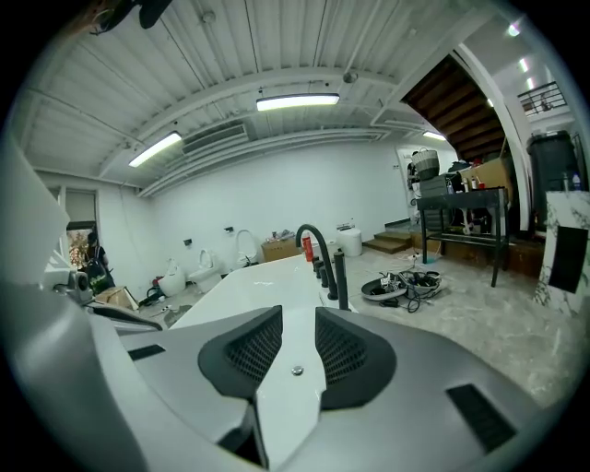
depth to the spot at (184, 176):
3.19 meters
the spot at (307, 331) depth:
1.02 meters
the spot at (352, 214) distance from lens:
3.63 meters
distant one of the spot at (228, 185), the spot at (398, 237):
The spot at (228, 185)
